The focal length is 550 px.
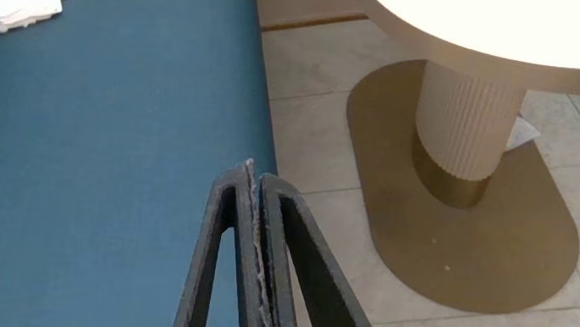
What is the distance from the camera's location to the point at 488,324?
1054mm

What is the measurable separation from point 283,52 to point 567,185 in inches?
30.69

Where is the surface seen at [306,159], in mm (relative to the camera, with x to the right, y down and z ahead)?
(33, -8, 1335)

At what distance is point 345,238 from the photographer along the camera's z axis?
118.5 centimetres

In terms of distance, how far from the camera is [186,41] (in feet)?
2.90

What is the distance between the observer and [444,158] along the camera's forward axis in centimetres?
116.2

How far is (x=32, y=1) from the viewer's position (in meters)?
0.95

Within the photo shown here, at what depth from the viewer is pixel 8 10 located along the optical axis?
3.074ft

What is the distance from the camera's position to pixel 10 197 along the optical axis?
2.232 ft

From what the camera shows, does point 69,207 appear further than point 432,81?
No

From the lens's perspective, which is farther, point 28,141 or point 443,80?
point 443,80

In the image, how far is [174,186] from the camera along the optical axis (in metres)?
0.68

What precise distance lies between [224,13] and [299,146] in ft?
1.65

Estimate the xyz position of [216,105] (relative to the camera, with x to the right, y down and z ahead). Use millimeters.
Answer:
(-105, -81, 779)

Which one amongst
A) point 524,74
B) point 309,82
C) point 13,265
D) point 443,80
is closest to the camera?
point 524,74

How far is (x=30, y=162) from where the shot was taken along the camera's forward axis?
0.72 metres

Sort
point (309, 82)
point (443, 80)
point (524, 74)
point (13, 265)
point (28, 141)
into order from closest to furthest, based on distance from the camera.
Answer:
point (524, 74) → point (13, 265) → point (28, 141) → point (443, 80) → point (309, 82)

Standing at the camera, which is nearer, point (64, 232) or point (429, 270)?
point (64, 232)

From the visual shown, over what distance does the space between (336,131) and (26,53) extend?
0.76 metres

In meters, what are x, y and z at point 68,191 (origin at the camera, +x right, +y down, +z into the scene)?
(-0.287, 0.036, 0.682)

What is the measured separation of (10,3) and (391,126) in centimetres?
87.7

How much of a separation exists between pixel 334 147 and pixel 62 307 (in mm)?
885

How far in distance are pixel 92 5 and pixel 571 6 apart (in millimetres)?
805
